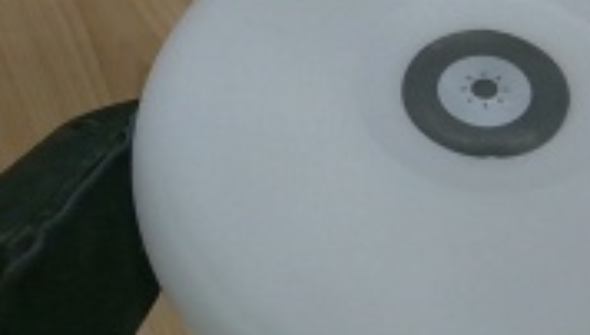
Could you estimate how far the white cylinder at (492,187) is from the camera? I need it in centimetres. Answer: 6.4
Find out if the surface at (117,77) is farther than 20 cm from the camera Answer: Yes.
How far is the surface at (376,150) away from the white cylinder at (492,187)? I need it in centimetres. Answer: 1.1
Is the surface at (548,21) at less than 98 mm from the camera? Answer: Yes.
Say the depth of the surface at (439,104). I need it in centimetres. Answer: 7.0
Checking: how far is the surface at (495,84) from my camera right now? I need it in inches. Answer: 2.7
